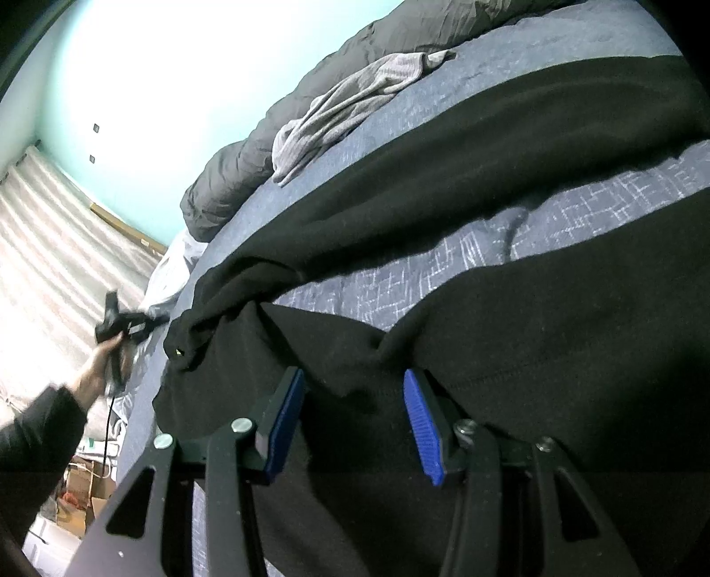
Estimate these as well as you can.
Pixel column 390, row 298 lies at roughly 16.1 centimetres from the camera.
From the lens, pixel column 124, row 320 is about 39.3 centimetres away.
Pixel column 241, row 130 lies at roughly 97.3 centimetres from the camera.
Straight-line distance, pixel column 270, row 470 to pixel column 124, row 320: 53.5 centimetres.
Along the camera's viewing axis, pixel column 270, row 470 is 6.5 centimetres out.
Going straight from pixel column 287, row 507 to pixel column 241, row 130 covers 132.8 centimetres.
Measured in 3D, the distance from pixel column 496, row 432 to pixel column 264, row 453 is 8.0 centimetres.
